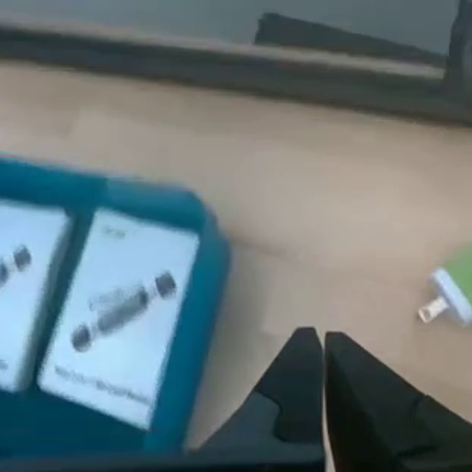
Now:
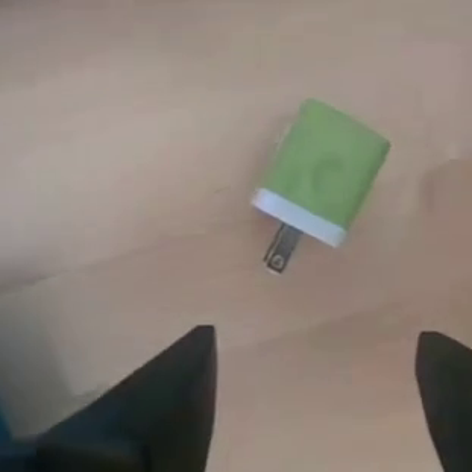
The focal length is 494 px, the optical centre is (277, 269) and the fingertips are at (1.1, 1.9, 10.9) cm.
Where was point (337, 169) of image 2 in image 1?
out of view
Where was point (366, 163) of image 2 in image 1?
out of view
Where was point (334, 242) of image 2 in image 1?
[467, 320]
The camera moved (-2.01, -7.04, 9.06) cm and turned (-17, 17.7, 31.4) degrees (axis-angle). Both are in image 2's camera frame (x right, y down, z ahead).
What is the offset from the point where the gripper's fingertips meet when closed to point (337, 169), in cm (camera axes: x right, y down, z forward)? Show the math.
Same point in image 1: out of view, so can't triangulate
Estimated depth ~ 15.8 cm
Right of the camera = (x - centre x) * depth / focal length = (337 - 277) * 15.8 / 494 = 1.9 cm
Down from the camera = (y - centre y) * depth / focal length = (169 - 269) * 15.8 / 494 = -3.2 cm
Offset = (right, down, depth) - fingertips = (1.9, -3.2, 15.8) - (1.1, 1.9, 10.9) = (0.8, -5.1, 4.9) cm
If I closed now, would that point be between the fingertips? no
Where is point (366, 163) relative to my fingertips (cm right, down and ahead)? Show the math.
Same point in image 1: out of view, so can't triangulate
Estimated depth ~ 15.9 cm
Right of the camera = (x - centre x) * depth / focal length = (366 - 277) * 15.9 / 494 = 2.9 cm
Down from the camera = (y - centre y) * depth / focal length = (163 - 269) * 15.9 / 494 = -3.4 cm
Offset = (right, down, depth) - fingertips = (2.9, -3.4, 15.9) - (1.1, 1.9, 10.9) = (1.8, -5.3, 5.0) cm
If I closed now, would that point be between the fingertips? no
